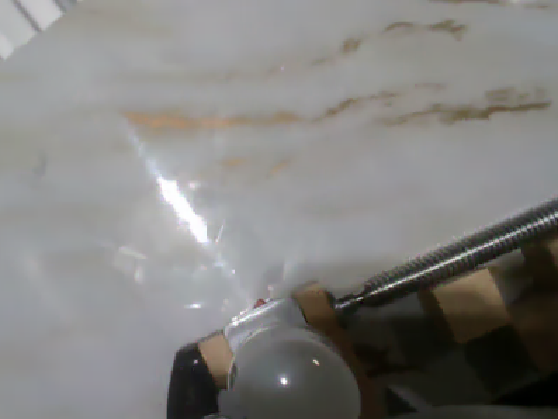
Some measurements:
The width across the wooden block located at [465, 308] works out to 3.2 cm.
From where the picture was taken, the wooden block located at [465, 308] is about 31.5 cm away.
